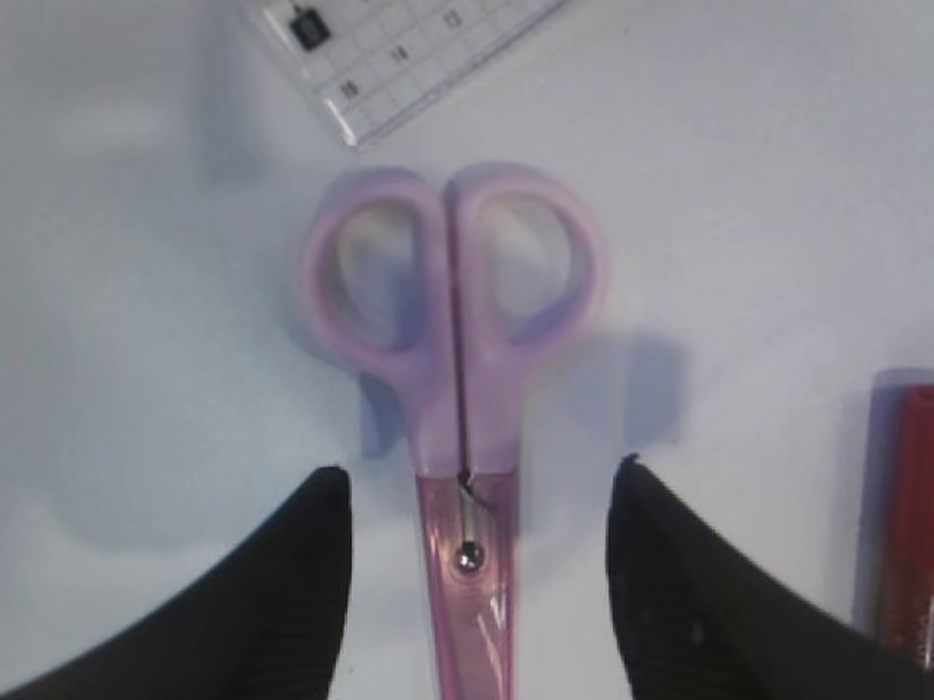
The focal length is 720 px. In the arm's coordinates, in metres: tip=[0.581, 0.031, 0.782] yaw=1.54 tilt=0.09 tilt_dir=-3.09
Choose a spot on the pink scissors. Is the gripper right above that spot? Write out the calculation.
Pink scissors: at (454, 337)
Spot straight below the gripper: (480, 478)
Error right in the image ≈ -0.005 m
Error up in the image ≈ 0.027 m
Image right, in the arm's axes = (cos(yaw), sin(yaw)) = (cos(1.54), sin(1.54)) = (0.031, 1.000)
Image up, in the arm's axes = (-sin(yaw), cos(yaw)) = (-1.000, 0.031)
Move = error right × image right + error up × image up = -0.005 × (0.031, 1.000) + 0.027 × (-1.000, 0.031) = (-0.027, -0.004) m
Target = tip + move = (0.581, 0.031) + (-0.027, -0.004) = (0.554, 0.027) m
Length of the move = √((-0.027)² + (-0.004)²) = 0.027 m
Lined up (within 0.02 m)? 0.027 ≥ 0.02, so no
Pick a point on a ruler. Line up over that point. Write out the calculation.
Ruler: at (402, 50)
Spot straight below the gripper: (480, 478)
Error right in the image ≈ -0.013 m
Error up in the image ≈ 0.075 m
Image right, in the arm's axes = (cos(yaw), sin(yaw)) = (cos(1.54), sin(1.54)) = (0.031, 1.000)
Image up, in the arm's axes = (-sin(yaw), cos(yaw)) = (-1.000, 0.031)
Move = error right × image right + error up × image up = -0.013 × (0.031, 1.000) + 0.075 × (-1.000, 0.031) = (-0.075, -0.011) m
Target = tip + move = (0.581, 0.031) + (-0.075, -0.011) = (0.506, 0.020) m
Length of the move = √((-0.075)² + (-0.011)²) = 0.076 m
Already lined up (within 0.02 m)? 0.076 ≥ 0.02, so no
